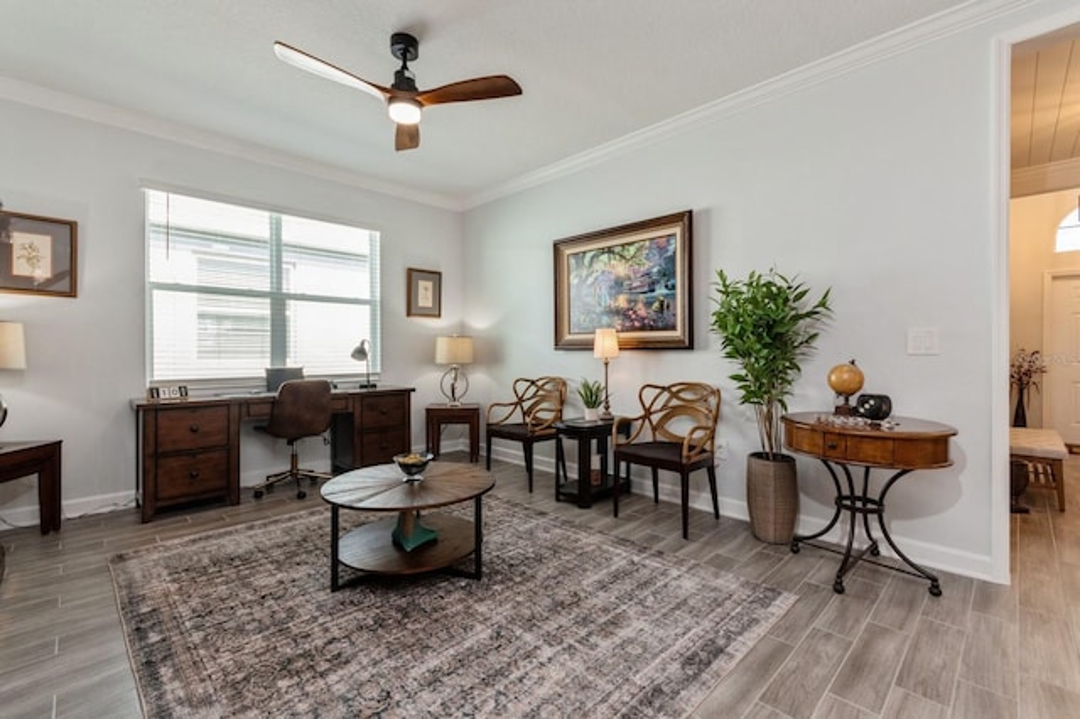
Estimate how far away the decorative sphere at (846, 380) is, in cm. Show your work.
Edges: (848, 361), (847, 397)
True size ≈ 19.4 cm
Apparent size = √((848 - 847)² + (397 - 361)²) = 36 px
Focal length ≈ 480 px
Distance = focal length · true size / apparent size = 480 · 19.4 / 36 = 258.7 cm
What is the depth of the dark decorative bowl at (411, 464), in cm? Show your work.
Edges: (393, 459), (434, 459)
True size ≈ 21.3 cm
Apparent size = 434 - 393 = 41 px
Distance = focal length · true size / apparent size = 480 · 21.3 / 41 = 249.4 cm
